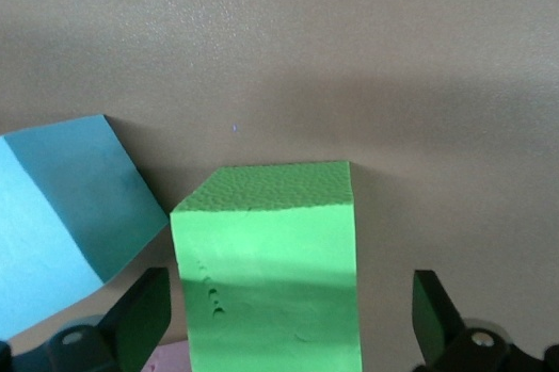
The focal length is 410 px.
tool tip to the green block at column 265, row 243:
3.8 centimeters
